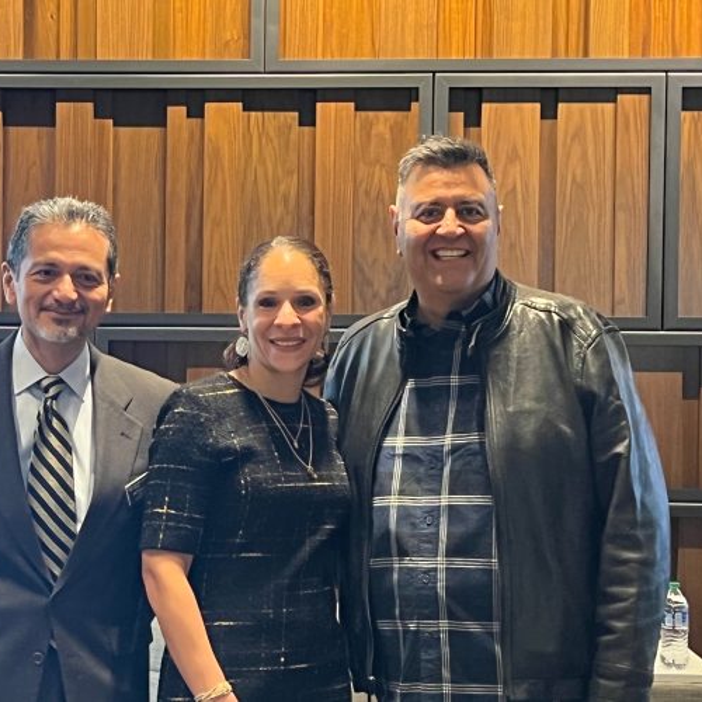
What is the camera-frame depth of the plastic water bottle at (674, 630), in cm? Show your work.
Opposite edges: (675, 581), (674, 670)
True span parallel to the image plane ≈ 21.1 cm
Span in the image = √((675 - 674)² + (670 - 581)²) = 89 px
Focal length ≈ 1340 px
Depth = focal length · true span / span in the image = 1340 · 21.1 / 89 = 317.7 cm
